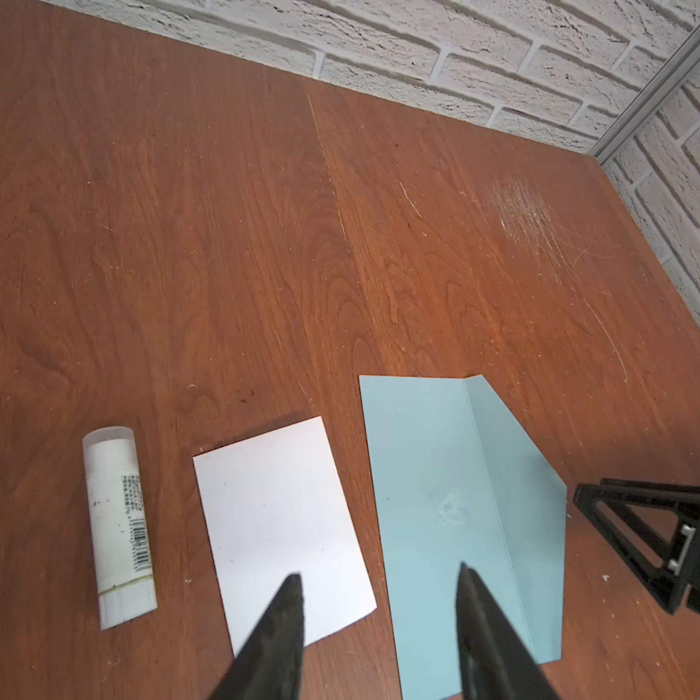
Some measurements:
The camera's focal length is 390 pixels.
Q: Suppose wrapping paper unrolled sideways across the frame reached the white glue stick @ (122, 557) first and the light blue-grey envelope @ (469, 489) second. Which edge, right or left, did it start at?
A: Left.
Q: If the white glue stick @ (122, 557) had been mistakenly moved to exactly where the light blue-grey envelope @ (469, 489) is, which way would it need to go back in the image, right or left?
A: Left.
